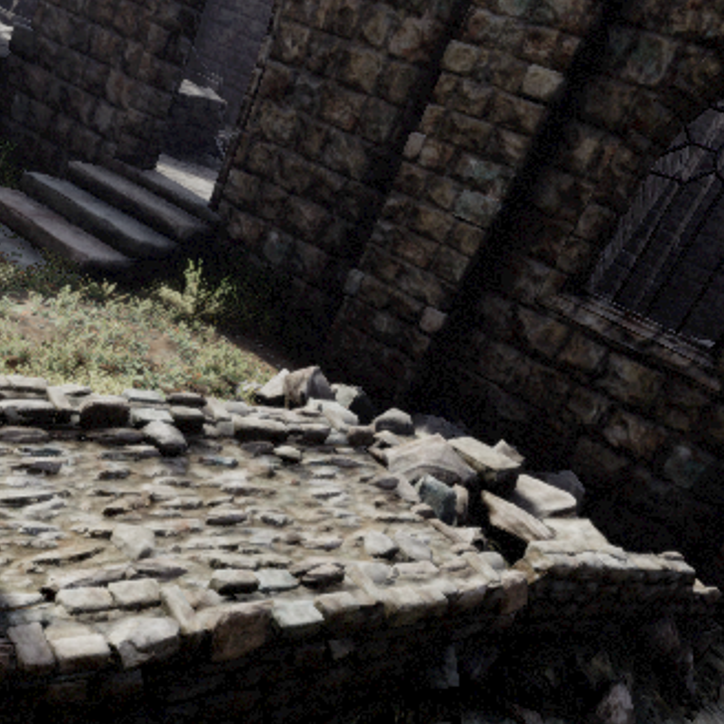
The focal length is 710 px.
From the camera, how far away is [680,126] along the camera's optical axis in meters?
7.93

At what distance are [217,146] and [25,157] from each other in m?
5.41

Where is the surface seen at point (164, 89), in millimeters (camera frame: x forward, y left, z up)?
(10895, 3012, 4000)

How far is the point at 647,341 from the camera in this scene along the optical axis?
7.88 m

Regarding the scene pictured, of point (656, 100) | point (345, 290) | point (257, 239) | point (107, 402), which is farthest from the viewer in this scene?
point (257, 239)

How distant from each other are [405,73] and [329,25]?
1258mm

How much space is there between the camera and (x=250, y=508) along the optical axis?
13.2 feet

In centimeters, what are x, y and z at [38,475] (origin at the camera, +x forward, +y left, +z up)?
(337, 164, -58)

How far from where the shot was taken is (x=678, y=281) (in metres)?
26.2

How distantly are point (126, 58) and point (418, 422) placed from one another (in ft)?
24.0

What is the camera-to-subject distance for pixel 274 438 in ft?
15.9

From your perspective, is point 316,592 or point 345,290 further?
point 345,290

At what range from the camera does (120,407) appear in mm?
4033

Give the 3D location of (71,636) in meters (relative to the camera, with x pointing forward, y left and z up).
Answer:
(2.42, 1.08, -1.02)

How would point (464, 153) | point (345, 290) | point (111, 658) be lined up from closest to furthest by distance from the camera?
point (111, 658)
point (464, 153)
point (345, 290)

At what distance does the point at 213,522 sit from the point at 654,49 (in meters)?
6.73

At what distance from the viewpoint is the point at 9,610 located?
2.52 metres

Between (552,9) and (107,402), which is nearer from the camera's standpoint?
(107,402)

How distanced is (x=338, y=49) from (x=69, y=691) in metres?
8.62

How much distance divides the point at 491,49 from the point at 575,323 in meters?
3.04

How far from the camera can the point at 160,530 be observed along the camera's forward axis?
3.46 meters

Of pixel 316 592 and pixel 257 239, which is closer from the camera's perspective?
pixel 316 592

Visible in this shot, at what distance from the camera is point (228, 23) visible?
22.1m
